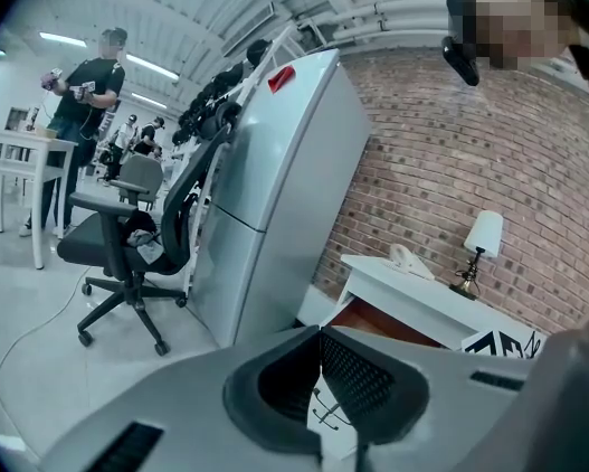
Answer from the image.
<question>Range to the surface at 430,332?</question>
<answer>0.268 meters</answer>
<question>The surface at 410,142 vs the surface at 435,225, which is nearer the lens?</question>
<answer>The surface at 435,225</answer>
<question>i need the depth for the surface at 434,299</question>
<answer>0.281 meters</answer>
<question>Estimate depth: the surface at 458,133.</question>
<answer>0.609 meters</answer>
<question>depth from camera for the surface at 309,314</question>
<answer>1.095 meters</answer>
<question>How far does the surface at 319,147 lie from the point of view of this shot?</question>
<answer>0.669 meters</answer>
